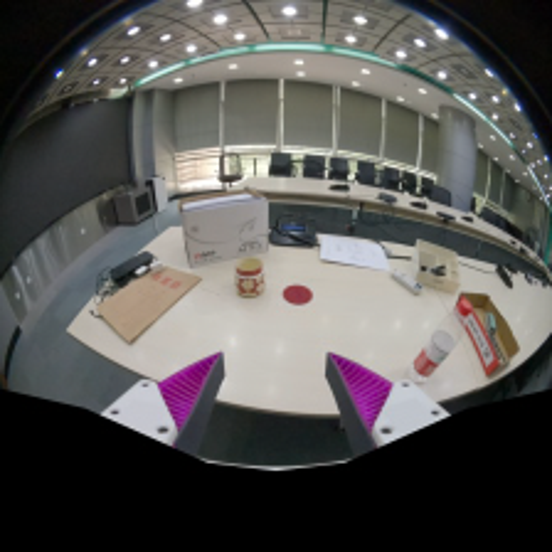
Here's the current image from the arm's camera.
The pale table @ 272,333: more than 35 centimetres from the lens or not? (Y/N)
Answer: Y
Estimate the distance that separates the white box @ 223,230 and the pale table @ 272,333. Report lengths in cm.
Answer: 41.0
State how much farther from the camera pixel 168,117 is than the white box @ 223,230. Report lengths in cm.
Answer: 271.8
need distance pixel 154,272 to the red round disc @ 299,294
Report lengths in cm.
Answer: 54.6
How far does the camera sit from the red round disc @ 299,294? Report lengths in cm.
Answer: 65.6
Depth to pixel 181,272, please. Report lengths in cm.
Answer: 73.2
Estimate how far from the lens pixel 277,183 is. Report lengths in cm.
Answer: 222.7
